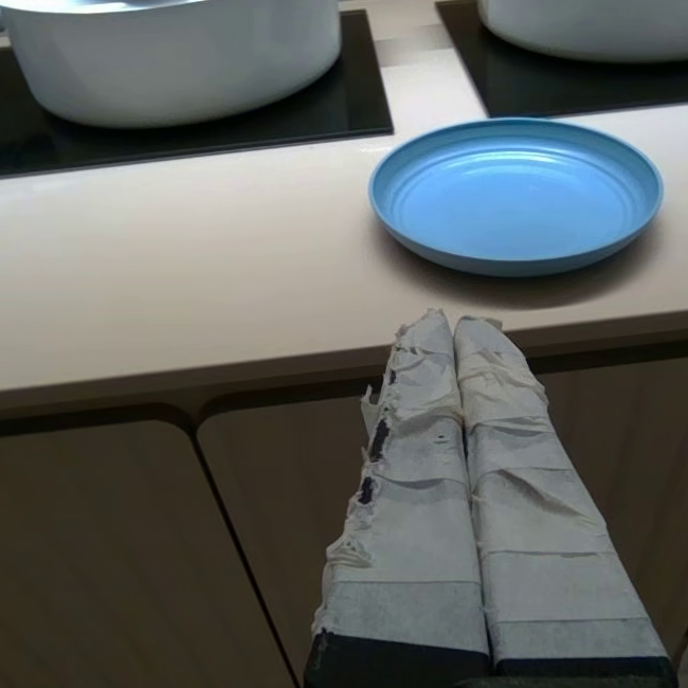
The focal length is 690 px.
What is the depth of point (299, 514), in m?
0.494
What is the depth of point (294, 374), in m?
0.404
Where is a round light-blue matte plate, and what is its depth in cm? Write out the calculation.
Pixel: (508, 196)
Edges: (370, 197), (662, 197)
Apparent span = 662 - 370 = 292 px
Physical span ≈ 19.4 cm
Depth = focal length * physical span / apparent span = 690 * 19.4 / 292 = 45.8 cm
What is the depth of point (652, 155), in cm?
54.2
